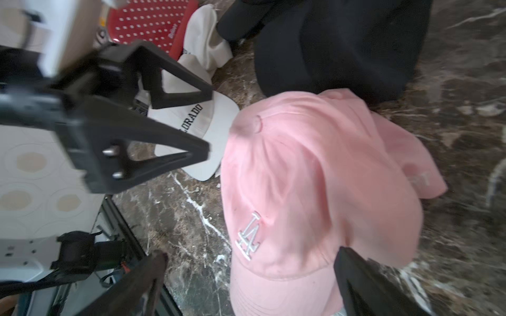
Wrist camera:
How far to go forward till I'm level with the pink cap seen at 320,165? Approximately 4.1 cm.
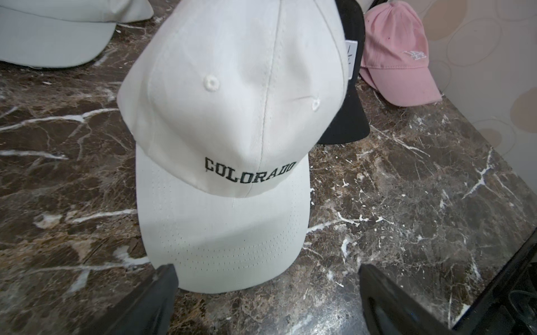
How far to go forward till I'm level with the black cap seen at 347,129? Approximately 22.4 cm.
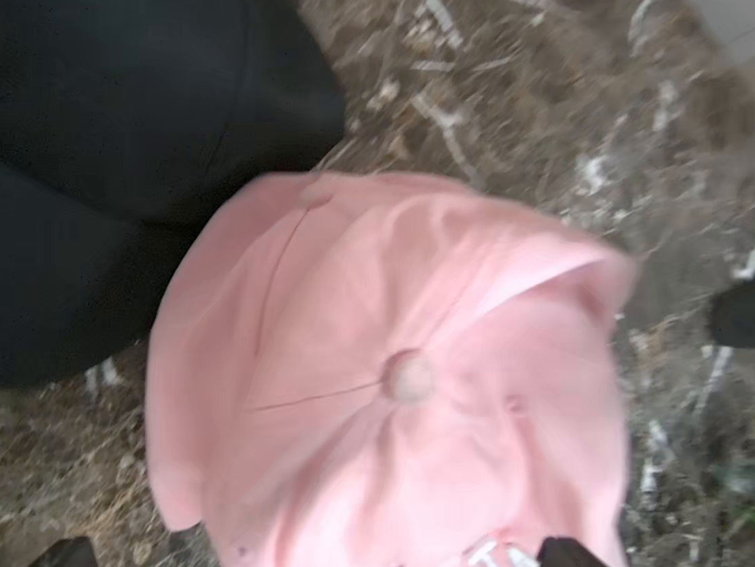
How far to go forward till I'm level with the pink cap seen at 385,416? Approximately 3.9 cm.
